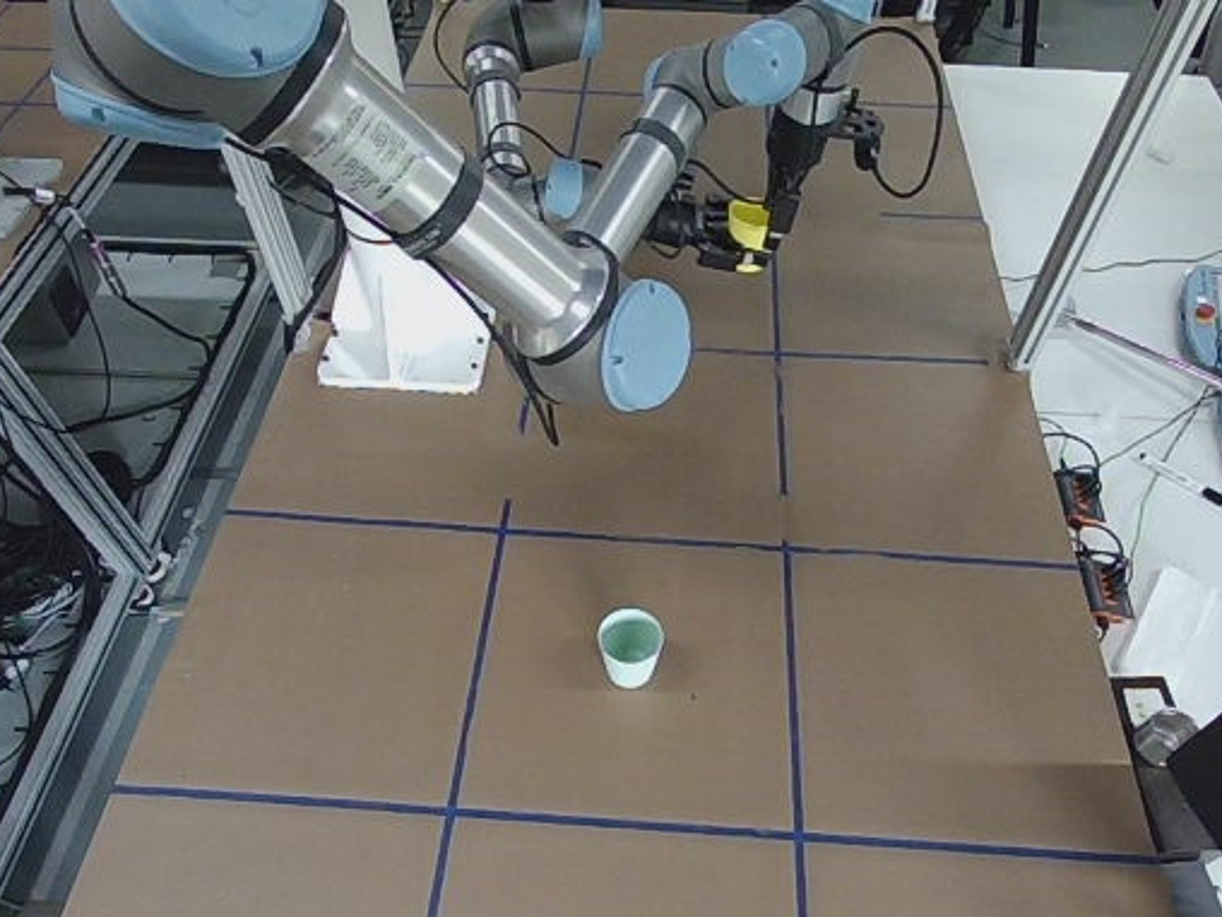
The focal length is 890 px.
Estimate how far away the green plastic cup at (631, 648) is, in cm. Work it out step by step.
Actual span ≈ 10.2 cm
Edges: (631, 607), (631, 689)
Span in pixels = 689 − 607 = 82 px
Depth = focal length × actual span / span in pixels = 890 × 10.2 / 82 = 110.7 cm
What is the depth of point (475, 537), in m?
1.25
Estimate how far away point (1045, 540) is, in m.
1.24
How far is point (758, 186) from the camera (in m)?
1.16
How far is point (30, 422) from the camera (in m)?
1.70
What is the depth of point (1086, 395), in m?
1.56
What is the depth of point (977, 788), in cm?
103.9
